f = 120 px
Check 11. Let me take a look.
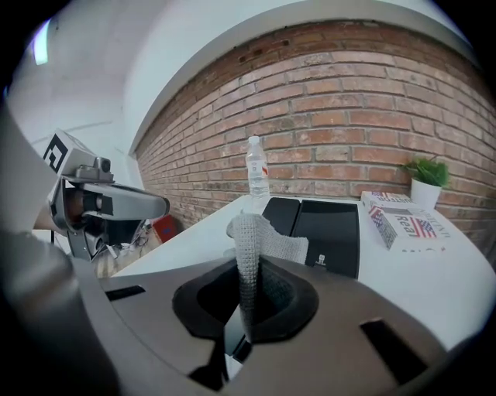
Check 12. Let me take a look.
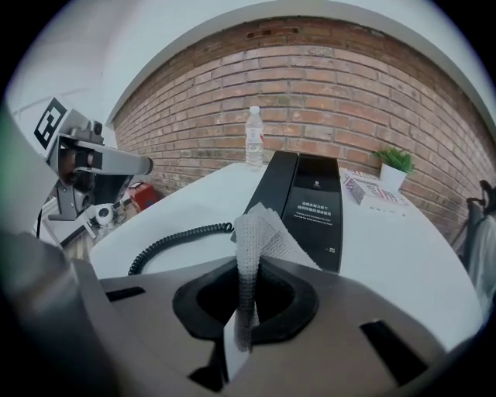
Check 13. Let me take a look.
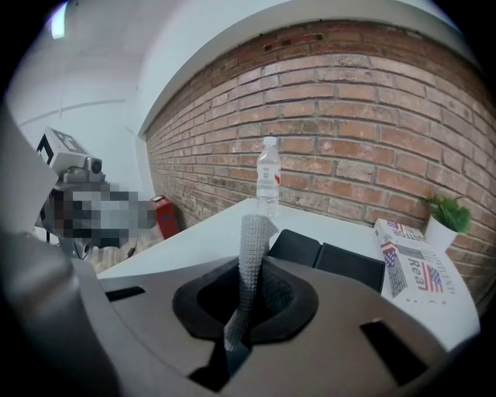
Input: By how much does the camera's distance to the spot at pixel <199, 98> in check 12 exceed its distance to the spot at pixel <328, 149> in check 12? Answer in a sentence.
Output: Depth-wise, the spot at pixel <199, 98> in check 12 exceeds the spot at pixel <328, 149> in check 12 by 86 mm.
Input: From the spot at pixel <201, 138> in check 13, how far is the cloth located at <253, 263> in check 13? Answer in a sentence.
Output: A string stretched from the spot at pixel <201, 138> in check 13 to the cloth located at <253, 263> in check 13 would measure 718 mm.
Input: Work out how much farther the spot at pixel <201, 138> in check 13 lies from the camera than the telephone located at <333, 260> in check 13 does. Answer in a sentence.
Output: The spot at pixel <201, 138> in check 13 is farther from the camera than the telephone located at <333, 260> in check 13 by 521 mm.
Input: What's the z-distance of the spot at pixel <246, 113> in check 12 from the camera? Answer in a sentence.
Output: The spot at pixel <246, 113> in check 12 sits 453 mm from the camera.
